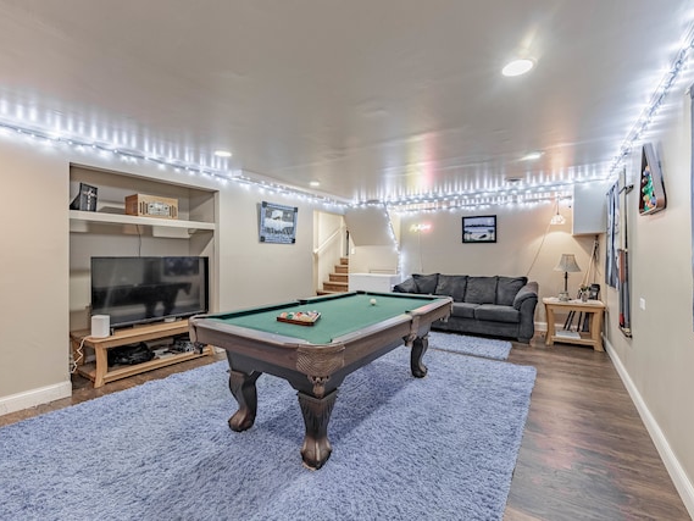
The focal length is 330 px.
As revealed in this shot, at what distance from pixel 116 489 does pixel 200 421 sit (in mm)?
758

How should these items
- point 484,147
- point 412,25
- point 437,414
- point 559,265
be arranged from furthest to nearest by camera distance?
point 559,265 > point 484,147 > point 437,414 > point 412,25

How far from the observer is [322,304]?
351 cm

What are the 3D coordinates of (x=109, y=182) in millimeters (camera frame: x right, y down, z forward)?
(-2714, -895, 3899)

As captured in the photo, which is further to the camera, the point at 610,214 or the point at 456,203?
the point at 456,203

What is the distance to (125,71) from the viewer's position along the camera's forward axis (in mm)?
1951

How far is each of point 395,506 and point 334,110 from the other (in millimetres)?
2521

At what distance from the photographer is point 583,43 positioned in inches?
63.5

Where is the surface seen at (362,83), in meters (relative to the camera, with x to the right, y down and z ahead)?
(0.10, -1.10, 2.06)

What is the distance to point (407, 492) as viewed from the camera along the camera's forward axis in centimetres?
182

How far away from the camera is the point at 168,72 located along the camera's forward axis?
1956 mm

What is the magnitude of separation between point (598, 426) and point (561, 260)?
3.04 metres

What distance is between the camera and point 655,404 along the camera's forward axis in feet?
7.59

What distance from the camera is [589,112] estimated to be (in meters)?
2.45

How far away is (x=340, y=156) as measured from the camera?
3.64m

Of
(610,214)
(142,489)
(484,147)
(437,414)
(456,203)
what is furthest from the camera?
(456,203)

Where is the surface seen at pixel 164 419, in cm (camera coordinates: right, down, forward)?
(-143, 124, 266)

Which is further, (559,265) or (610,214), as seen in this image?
(559,265)

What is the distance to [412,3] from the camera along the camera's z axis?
4.51ft

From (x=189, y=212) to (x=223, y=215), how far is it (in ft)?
1.90

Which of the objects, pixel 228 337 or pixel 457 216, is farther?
pixel 457 216

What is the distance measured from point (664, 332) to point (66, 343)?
484 cm

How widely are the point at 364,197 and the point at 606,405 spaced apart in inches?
178
